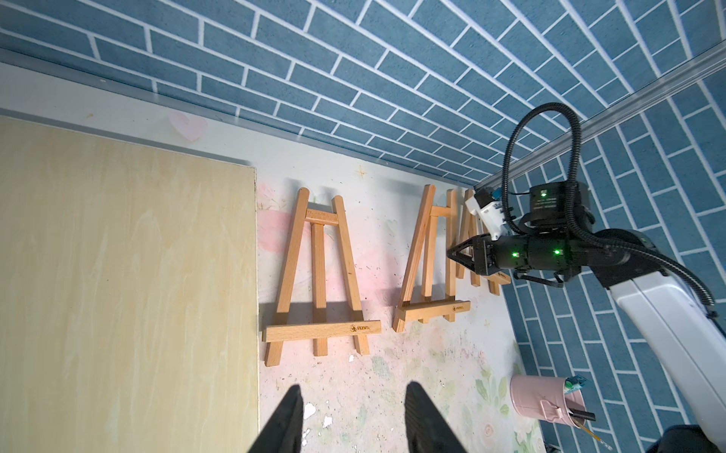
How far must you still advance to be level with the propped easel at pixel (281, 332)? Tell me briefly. 204 mm.
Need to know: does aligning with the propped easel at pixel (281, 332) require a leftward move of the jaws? Yes.
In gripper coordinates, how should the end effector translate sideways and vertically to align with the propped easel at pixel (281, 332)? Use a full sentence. It's 104 mm to the left and 180 mm down in the gripper's frame.
